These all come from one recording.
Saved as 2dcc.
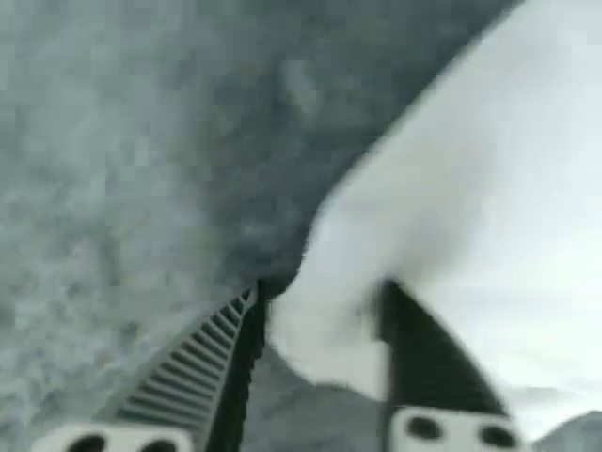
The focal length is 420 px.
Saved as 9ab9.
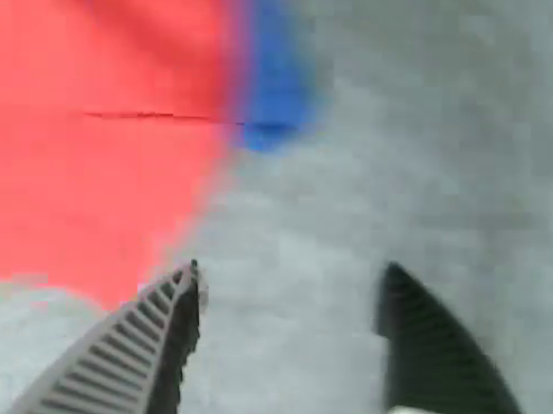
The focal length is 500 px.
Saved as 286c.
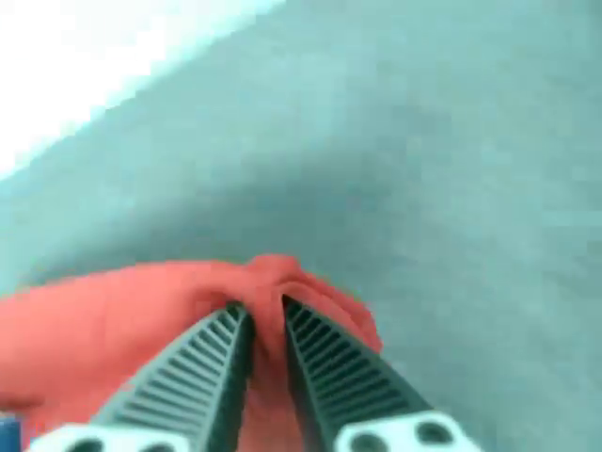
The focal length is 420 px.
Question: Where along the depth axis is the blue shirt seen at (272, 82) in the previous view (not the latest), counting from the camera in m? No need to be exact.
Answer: 0.18 m

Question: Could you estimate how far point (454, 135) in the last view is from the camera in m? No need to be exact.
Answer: 0.35 m

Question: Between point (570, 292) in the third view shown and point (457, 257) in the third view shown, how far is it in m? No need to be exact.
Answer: 0.08 m

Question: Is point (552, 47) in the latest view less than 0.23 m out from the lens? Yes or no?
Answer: no

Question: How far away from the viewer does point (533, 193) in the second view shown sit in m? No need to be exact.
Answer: 0.22 m

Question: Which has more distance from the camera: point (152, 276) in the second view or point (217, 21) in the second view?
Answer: point (152, 276) in the second view

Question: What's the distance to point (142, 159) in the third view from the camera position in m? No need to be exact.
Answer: 0.41 m

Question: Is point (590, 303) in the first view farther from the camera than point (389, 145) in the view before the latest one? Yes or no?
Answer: no

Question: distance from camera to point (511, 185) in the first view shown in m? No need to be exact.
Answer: 0.11 m

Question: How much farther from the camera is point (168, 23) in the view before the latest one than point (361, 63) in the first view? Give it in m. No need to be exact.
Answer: 0.07 m

